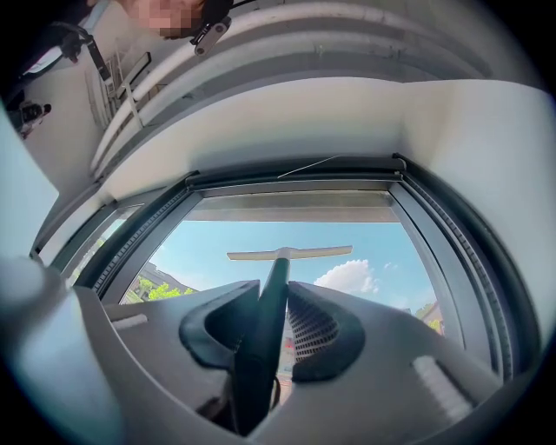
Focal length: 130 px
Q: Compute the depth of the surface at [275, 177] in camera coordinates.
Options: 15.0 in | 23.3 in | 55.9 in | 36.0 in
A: 15.0 in
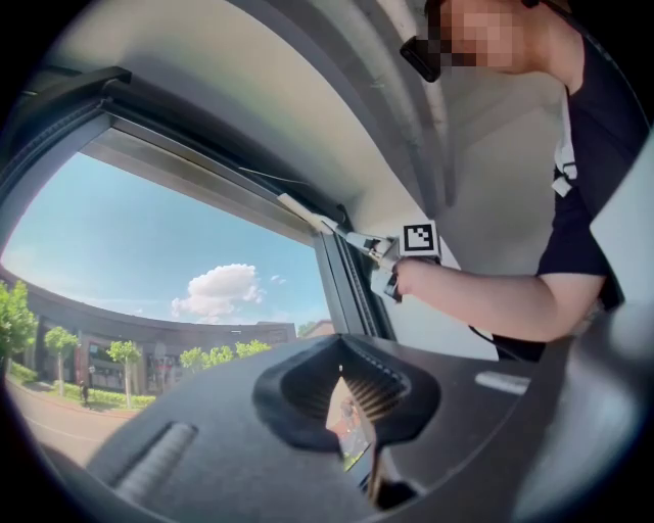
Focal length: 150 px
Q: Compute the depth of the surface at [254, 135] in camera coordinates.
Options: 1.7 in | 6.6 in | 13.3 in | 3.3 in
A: 13.3 in
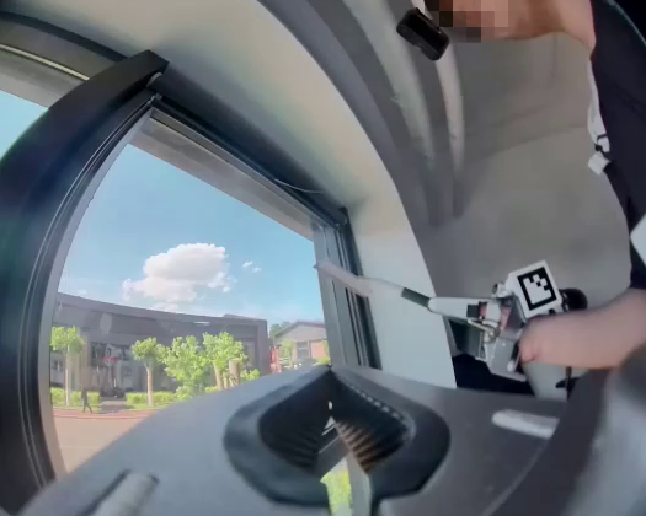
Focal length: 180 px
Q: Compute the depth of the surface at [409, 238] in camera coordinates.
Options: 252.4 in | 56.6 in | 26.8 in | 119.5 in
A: 26.8 in
